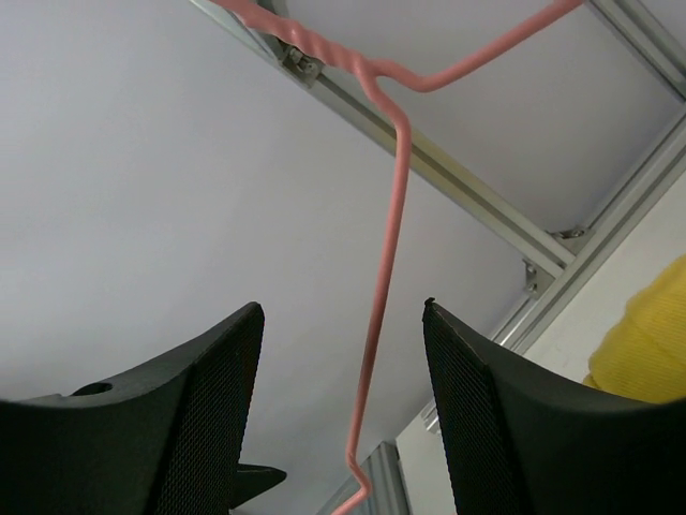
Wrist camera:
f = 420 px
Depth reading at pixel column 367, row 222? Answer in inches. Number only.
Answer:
23.9
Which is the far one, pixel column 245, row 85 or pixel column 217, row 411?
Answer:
pixel column 245, row 85
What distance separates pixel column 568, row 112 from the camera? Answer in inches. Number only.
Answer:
22.9
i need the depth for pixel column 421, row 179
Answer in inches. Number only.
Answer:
23.4
